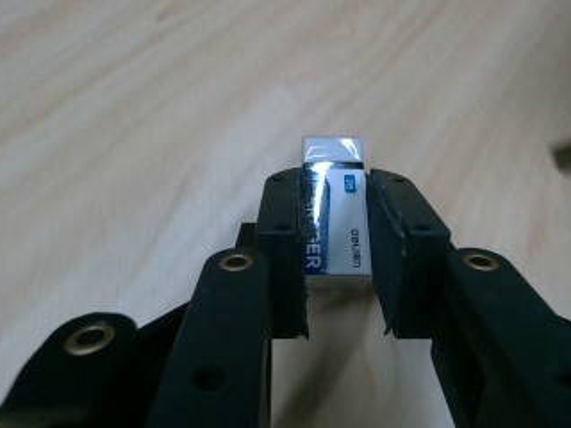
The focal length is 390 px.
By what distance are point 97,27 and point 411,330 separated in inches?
6.43

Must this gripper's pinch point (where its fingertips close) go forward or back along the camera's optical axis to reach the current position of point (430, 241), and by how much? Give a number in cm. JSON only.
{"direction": "back", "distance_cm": 3.4}

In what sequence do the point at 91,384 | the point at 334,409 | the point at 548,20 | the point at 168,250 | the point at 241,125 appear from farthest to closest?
1. the point at 548,20
2. the point at 241,125
3. the point at 168,250
4. the point at 334,409
5. the point at 91,384

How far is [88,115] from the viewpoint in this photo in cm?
13.9

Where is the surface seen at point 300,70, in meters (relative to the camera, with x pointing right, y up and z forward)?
(0.006, 0.054, 0.146)

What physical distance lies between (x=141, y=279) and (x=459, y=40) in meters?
0.147

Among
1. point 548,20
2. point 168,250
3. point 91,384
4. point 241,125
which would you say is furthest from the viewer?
point 548,20

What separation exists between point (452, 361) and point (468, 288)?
0.049ft

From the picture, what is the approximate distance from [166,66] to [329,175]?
0.283 ft

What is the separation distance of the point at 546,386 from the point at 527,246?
75mm

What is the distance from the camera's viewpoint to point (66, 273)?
0.112 m

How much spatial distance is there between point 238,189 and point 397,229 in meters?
0.059

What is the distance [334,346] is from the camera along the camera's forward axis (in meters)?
0.100

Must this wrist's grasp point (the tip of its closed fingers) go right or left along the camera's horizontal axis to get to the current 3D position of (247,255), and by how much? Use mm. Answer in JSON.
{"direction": "left", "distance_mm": 19}

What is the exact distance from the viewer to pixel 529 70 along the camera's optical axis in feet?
0.467

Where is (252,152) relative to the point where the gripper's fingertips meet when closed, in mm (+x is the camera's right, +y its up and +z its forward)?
(-22, 16, 22)

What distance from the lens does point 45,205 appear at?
123mm

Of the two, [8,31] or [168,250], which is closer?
[168,250]

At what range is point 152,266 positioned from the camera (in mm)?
112

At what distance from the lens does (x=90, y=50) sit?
0.154m

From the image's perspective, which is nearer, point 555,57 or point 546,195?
point 546,195

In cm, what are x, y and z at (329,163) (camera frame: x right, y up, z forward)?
(1.2, 1.4, 10.3)

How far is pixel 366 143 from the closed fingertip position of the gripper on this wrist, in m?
0.033

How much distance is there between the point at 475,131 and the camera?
0.130m

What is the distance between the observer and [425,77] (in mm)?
142

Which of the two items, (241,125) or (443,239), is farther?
(241,125)

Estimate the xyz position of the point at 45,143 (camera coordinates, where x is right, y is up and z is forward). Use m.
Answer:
(-0.080, 0.024, 0.134)
